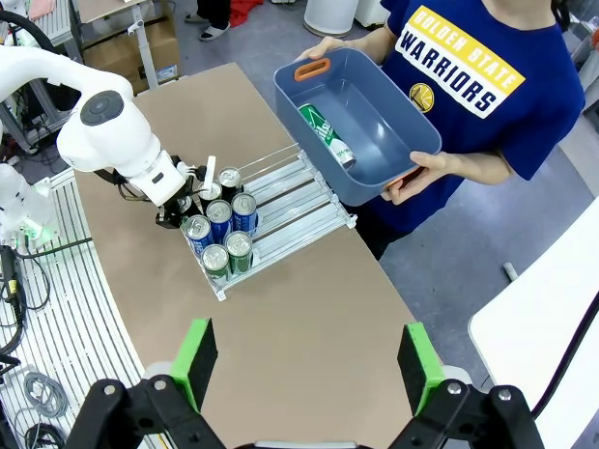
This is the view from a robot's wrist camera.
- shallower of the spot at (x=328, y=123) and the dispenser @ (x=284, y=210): the spot at (x=328, y=123)
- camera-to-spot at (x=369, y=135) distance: 68.9 cm
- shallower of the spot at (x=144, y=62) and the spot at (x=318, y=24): the spot at (x=144, y=62)
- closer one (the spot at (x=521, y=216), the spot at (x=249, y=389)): the spot at (x=249, y=389)
